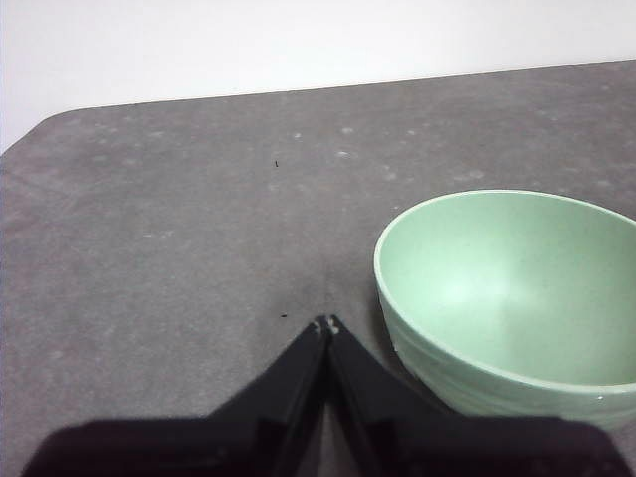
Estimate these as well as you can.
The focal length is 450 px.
the spot at <575, 47> rearward offset from the spot at <207, 261>: 40.1 centimeters.
range the spot at <29, 188> to the spot at <575, 47>: 84.6 centimeters.
the spot at <590, 87> or the spot at <29, 188> nearer camera: The spot at <29, 188>.
